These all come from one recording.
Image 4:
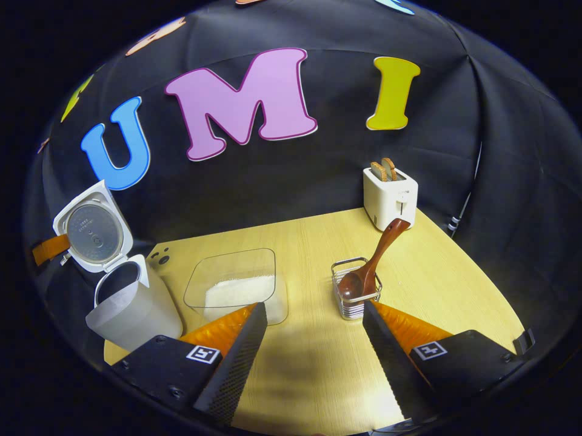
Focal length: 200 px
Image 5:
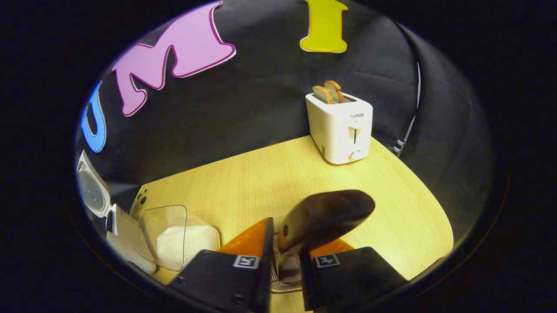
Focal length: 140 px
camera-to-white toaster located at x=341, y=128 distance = 25.7cm
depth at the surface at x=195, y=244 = 21.1cm
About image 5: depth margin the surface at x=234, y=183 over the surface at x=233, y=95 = 6.7cm
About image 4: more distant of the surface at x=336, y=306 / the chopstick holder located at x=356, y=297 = the surface at x=336, y=306
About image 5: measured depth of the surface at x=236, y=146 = 44.9cm
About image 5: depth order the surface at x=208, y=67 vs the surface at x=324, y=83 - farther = the surface at x=324, y=83
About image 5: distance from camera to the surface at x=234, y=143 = 43.8cm
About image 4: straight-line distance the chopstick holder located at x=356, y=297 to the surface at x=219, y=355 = 28.8cm
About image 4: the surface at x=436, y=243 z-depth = 44.7cm
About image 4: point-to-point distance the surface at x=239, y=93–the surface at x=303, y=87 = 15.7cm
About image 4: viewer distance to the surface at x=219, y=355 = 6.7cm
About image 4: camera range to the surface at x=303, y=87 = 38.6cm
